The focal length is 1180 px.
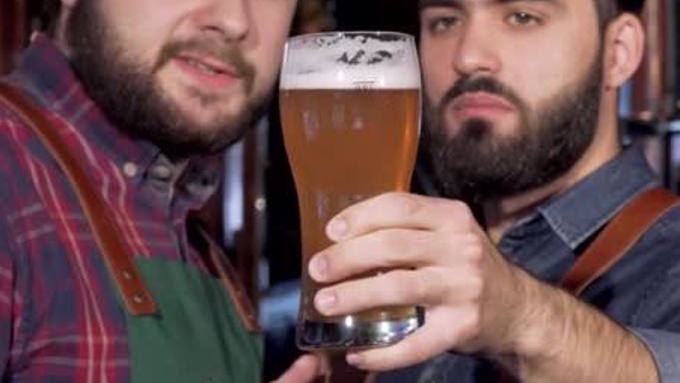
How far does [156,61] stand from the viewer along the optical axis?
181cm

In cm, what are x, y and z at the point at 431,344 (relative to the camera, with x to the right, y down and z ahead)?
(8, 14, 104)

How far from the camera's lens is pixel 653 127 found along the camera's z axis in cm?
350

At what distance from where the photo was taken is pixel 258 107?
6.16 feet

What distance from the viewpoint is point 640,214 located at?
1782 mm

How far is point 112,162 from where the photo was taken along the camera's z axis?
1.77 metres

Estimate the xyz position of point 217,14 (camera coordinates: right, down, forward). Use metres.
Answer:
(-0.19, -0.27, 1.80)

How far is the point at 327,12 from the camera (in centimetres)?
485

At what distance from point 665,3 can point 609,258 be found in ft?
7.39

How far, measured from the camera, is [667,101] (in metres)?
3.60

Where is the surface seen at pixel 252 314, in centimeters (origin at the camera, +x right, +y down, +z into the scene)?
(-15, 20, 196)

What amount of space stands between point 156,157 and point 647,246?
76 centimetres

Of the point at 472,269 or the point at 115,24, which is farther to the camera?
the point at 115,24

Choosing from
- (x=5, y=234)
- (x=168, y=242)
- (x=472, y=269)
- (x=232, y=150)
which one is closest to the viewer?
(x=472, y=269)

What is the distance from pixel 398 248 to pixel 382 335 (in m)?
0.18

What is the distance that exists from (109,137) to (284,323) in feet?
9.98

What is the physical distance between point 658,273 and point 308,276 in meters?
0.63

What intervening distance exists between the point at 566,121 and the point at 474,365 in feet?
1.49

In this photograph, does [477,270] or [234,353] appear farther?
[234,353]

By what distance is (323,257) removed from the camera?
3.40 feet

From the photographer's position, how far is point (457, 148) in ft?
6.52

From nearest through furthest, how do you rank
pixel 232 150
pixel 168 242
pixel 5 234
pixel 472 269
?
pixel 472 269 < pixel 5 234 < pixel 168 242 < pixel 232 150
